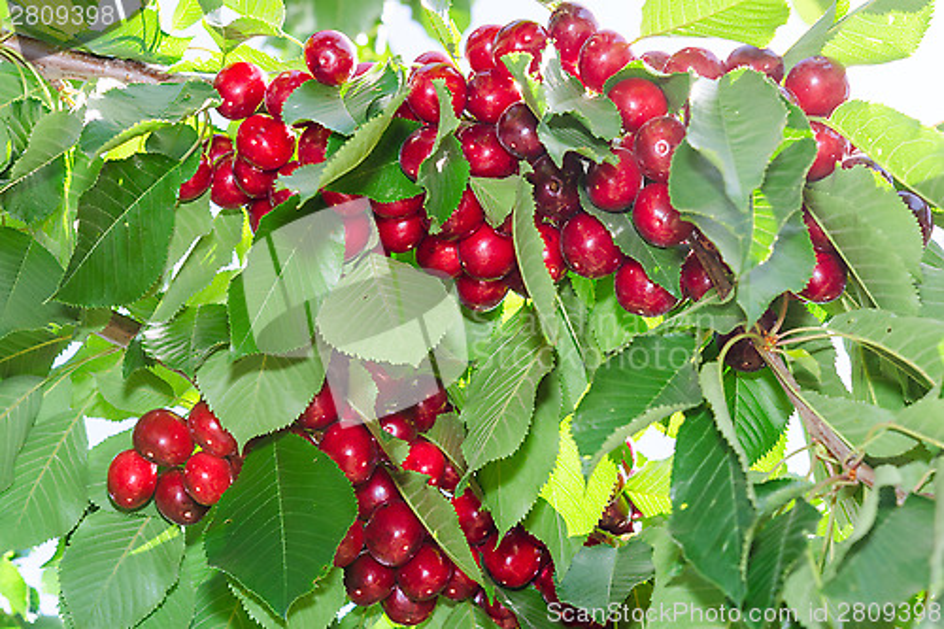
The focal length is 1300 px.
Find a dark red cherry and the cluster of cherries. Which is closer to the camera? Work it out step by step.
Dark red cherry: at (640, 291), depth: about 46.4 cm
Cluster of cherries: at (174, 465), depth: about 51.5 cm
Depths: 46.4 < 51.5
Closer to the camera: dark red cherry
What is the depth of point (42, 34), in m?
0.532
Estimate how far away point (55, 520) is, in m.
0.527
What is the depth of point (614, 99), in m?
0.434
